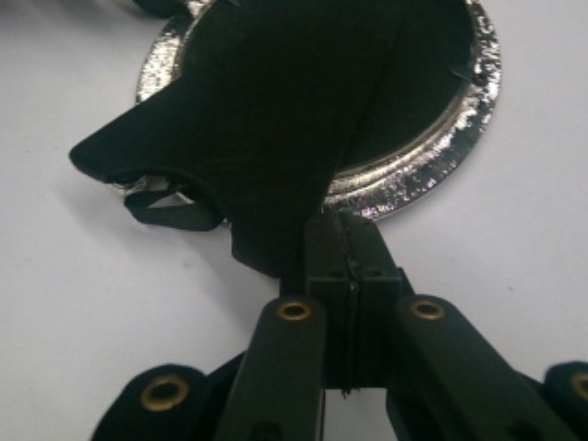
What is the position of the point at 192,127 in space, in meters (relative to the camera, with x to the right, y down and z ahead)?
(-0.026, -0.024, 0.104)

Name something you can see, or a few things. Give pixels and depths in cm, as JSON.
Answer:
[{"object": "plate", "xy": [473, 101], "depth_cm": 13.7}, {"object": "black fabric", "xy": [280, 111], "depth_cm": 12.3}]

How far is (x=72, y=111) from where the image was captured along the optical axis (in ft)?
0.450

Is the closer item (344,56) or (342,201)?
(342,201)

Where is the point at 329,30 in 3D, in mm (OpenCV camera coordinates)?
(15, -77, 160)

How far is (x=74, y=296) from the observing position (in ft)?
0.344

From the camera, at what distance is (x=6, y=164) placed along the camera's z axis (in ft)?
0.407

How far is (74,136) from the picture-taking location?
0.431ft

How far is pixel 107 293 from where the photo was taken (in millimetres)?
106

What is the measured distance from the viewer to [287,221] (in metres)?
0.097

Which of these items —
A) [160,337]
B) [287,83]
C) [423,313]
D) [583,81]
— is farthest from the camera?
[583,81]

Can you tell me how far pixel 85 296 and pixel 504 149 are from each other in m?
0.145

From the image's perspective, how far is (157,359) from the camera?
9.9cm

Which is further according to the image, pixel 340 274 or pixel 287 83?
pixel 287 83

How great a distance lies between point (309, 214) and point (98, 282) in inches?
2.35

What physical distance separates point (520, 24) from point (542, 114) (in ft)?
0.198

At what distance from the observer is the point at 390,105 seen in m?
0.125

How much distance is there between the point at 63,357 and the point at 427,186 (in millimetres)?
111
